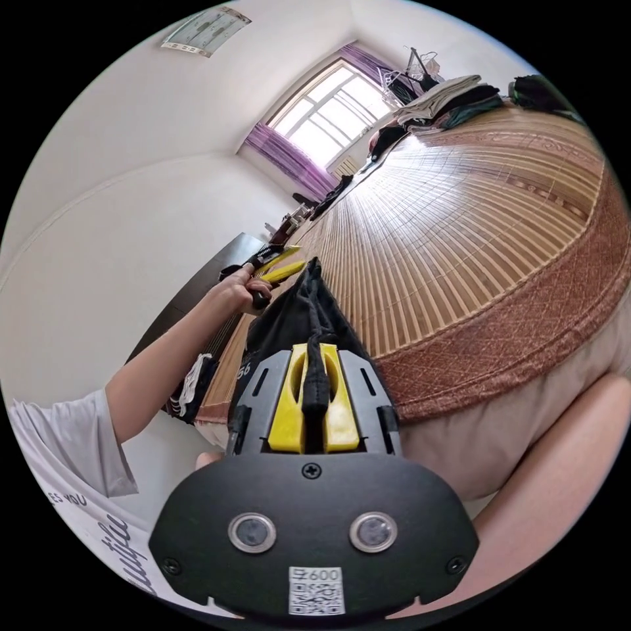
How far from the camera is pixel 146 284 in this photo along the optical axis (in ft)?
4.003

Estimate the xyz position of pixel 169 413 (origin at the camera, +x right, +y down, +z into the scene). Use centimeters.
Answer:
(-86.9, 55.3, 84.7)

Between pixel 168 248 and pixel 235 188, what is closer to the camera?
pixel 168 248

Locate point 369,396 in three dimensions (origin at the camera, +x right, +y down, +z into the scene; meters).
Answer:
(0.024, 0.032, 0.073)

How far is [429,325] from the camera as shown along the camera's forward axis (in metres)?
0.146

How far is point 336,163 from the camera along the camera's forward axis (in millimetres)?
3044

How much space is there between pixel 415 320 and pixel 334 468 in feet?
0.517

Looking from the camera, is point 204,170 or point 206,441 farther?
point 204,170

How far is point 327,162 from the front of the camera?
3.098 m

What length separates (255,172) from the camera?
3.138 meters

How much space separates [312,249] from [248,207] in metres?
2.617

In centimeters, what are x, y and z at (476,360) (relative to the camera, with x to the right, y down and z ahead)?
(11.1, 2.6, 9.5)

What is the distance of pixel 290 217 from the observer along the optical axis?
7.592 ft

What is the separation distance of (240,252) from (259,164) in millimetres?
2948

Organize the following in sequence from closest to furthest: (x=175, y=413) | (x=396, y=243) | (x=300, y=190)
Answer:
(x=396, y=243), (x=175, y=413), (x=300, y=190)

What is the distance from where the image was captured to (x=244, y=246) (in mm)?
2122

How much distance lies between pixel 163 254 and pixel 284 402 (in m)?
2.097

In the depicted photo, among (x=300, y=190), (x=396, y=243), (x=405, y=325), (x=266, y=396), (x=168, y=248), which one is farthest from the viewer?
(x=300, y=190)

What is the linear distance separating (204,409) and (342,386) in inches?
32.14

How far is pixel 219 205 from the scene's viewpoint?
2.162m

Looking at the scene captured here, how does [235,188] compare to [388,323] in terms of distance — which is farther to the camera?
[235,188]

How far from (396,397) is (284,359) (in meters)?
0.099

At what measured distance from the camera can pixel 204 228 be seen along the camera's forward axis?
1.862 m
